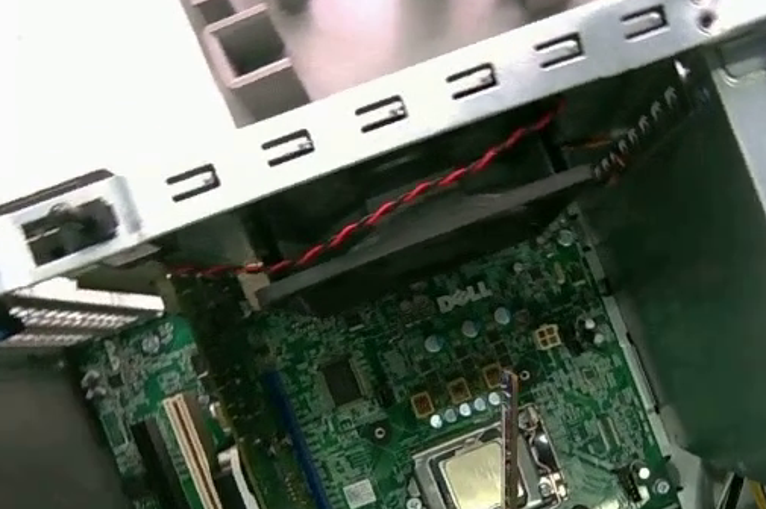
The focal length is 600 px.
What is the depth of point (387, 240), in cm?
14.8
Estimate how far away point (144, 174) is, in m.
0.131
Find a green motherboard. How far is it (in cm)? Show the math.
Position in the image: (357, 417)
Opposite edges: (134, 498), (619, 338)
Span in pixels = √((619 - 134)² + (498 - 338)²) = 511 px
Actual span ≈ 24.4 cm
Depth = focal length × actual span / span in pixels = 600 × 24.4 / 511 = 28.6 cm
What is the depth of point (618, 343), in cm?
29.9
